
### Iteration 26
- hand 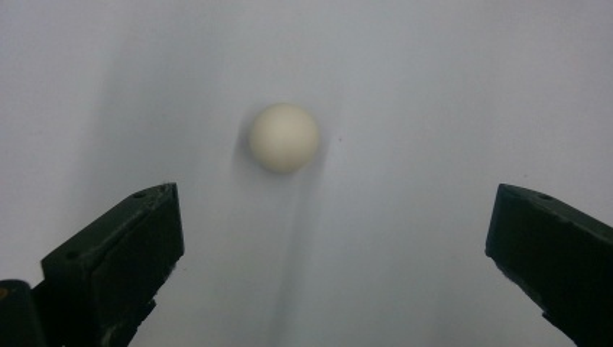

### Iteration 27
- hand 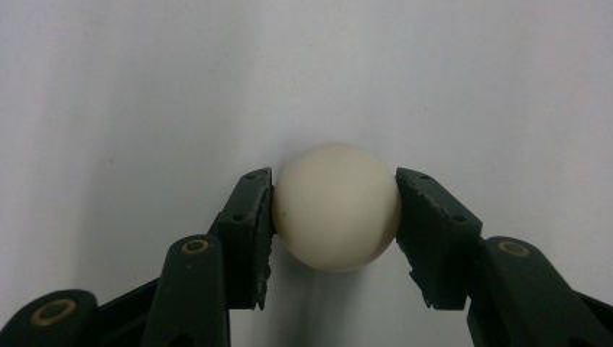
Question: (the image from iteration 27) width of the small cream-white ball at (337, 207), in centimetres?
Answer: 3.4 centimetres

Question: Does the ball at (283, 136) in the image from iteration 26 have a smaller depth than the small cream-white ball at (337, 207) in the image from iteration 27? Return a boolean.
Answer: false

